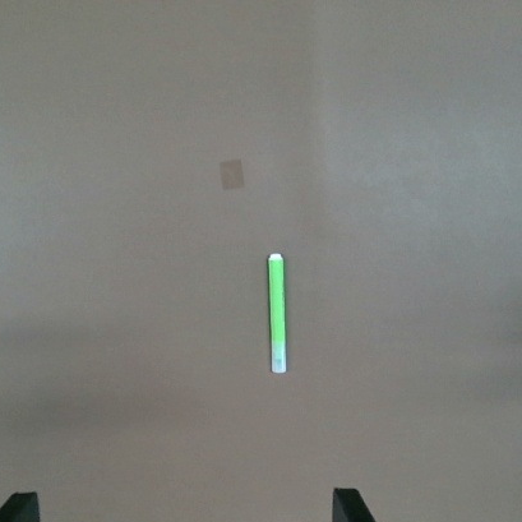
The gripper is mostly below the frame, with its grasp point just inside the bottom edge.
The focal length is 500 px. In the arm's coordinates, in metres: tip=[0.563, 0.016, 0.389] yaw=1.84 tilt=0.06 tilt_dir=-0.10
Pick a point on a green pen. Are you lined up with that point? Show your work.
Green pen: pixel (276, 261)
Spot straight below the gripper: (218, 315)
Error right in the image ≈ 0.064 m
Error up in the image ≈ 0.059 m
Image right, in the arm's axes = (cos(yaw), sin(yaw)) = (cos(1.84), sin(1.84)) = (-0.266, 0.964)
Image up, in the arm's axes = (-sin(yaw), cos(yaw)) = (-0.964, -0.266)
Move = error right × image right + error up × image up = 0.064 × (-0.266, 0.964) + 0.059 × (-0.964, -0.266) = (-0.074, 0.046) m
Goal = tip + move = (0.563, 0.016) + (-0.074, 0.046) = (0.489, 0.062) m
Distance to move = √((-0.074)² + 0.046²) = 0.087 m
Lined up (within 0.02 m)? 0.087 ≥ 0.02, so no
